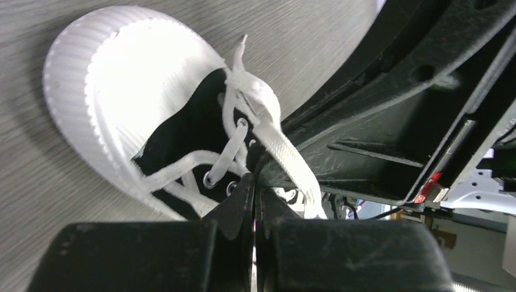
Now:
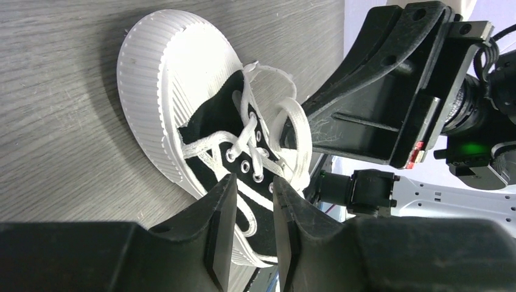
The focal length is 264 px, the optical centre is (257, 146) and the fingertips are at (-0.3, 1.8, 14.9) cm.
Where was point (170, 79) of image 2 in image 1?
[103, 104]
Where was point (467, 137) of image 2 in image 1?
out of view
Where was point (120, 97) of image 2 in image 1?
[59, 127]
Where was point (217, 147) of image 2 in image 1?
[190, 173]
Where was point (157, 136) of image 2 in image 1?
[110, 170]
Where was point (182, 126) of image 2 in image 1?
[136, 157]
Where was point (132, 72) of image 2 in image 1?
[59, 99]
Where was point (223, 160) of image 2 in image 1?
[199, 187]
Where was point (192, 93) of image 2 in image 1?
[139, 117]
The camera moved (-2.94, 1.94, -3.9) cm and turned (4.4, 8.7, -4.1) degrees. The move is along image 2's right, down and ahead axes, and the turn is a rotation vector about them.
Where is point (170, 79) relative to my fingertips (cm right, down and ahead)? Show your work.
Same point in image 1: (103, 104)
Lens distortion: small
With the camera's turn undone = (103, 104) rotated by (-4.4, -8.7, 4.1) degrees = (49, 108)
Parallax in x = 49 − 170 = -121 px
Pixels from centre = 49 − 257 = -208 px
Depth = (focal length × move right − pixels from centre × move ahead) / parallax = (264 × (-2.94) − (-208) × (-3.9)) / (-121) = (-776.16 − 811.2) / (-121) = -1587.36 / (-121) = 13.1 cm
Right of the camera = (x − centre x) × depth / focal length = (170 − 257) × 13.1 / 264 = -4.3 cm
Down from the camera = (y − centre y) × depth / focal length = (79 − 146) × 13.1 / 264 = -3.3 cm
Offset = (right, down, depth) − fingertips = (-4.3, -3.3, 13.1) − (-0.3, 1.8, 14.9) = (-4.0, -5.1, -1.8) cm
Is that point where the fingertips would close? no
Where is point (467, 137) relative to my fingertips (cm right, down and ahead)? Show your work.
Same point in image 1: out of view, so can't triangulate
Estimated depth ≈ 23.8 cm
Right of the camera ≈ 19.1 cm
Down from the camera ≈ -0.9 cm
Offset = (right, down, depth) − fingertips = (19.1, -0.9, 23.8) − (-0.3, 1.8, 14.9) = (19.4, -2.7, 8.9) cm
Is that point where the fingertips would close? no
